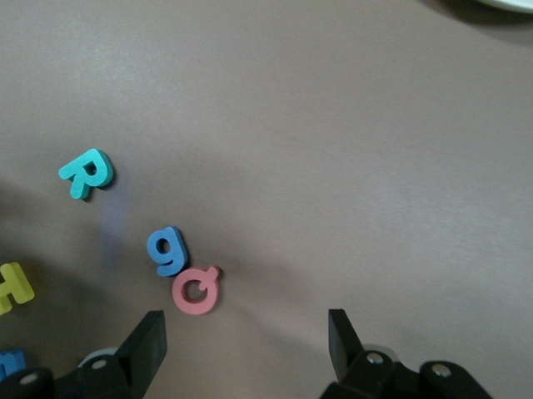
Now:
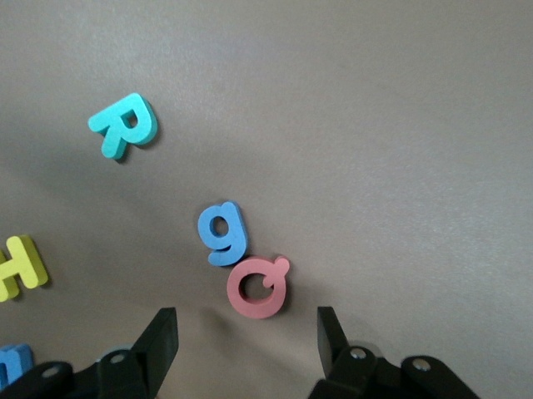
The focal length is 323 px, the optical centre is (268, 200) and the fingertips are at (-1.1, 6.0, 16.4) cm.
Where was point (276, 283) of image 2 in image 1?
[209, 286]
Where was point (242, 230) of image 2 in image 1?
[181, 247]
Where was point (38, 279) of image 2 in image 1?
[27, 296]
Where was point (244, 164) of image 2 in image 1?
[181, 196]
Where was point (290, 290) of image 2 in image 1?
[221, 290]
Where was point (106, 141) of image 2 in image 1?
[73, 186]
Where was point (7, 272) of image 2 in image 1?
[2, 292]
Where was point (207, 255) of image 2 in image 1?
[156, 269]
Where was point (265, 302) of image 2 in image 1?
[202, 302]
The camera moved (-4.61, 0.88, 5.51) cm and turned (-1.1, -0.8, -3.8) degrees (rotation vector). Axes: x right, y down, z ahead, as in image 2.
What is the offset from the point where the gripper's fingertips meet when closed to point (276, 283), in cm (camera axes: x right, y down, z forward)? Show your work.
In image 1: (209, 286)
Lens distortion: small
Without the rotation = (209, 286) rotated by (1.1, 0.8, 3.8) degrees = (209, 275)
Disparity in x = 209 - 276 = -67 px
Pixels from centre = 209 - 268 = -59 px
Depth = (focal length * move right - pixels from centre * move ahead) / disparity = (323 * (-4.61) - (-59) * 5.51) / (-67) = (-1489.03 - (-325.09)) / (-67) = -1163.94 / (-67) = 17.4 cm
Right of the camera = (x - centre x) * depth / focal length = (276 - 268) * 17.4 / 323 = 0.4 cm
Down from the camera = (y - centre y) * depth / focal length = (283 - 200) * 17.4 / 323 = 4.5 cm
Offset = (right, down, depth) - fingertips = (0.4, 4.5, 17.4) - (-1.1, 6.0, 16.4) = (1.5, -1.5, 1.0) cm
Would the fingertips close on that exact spot? maybe
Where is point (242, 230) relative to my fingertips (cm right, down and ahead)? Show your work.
In image 1: (181, 247)
Lens distortion: small
Without the rotation = (181, 247) rotated by (1.1, 0.8, 3.8) degrees = (183, 235)
Disparity in x = 183 - 242 = -59 px
Pixels from centre = 183 - 268 = -85 px
Depth = (focal length * move right - pixels from centre * move ahead) / disparity = (323 * (-4.61) - (-85) * 5.51) / (-59) = (-1489.03 - (-468.35)) / (-59) = -1020.68 / (-59) = 17.3 cm
Right of the camera = (x - centre x) * depth / focal length = (242 - 268) * 17.3 / 323 = -1.4 cm
Down from the camera = (y - centre y) * depth / focal length = (230 - 200) * 17.3 / 323 = 1.6 cm
Offset = (right, down, depth) - fingertips = (-1.4, 1.6, 17.3) - (-1.1, 6.0, 16.4) = (-0.3, -4.4, 0.9) cm
Would the fingertips close on that exact spot? no
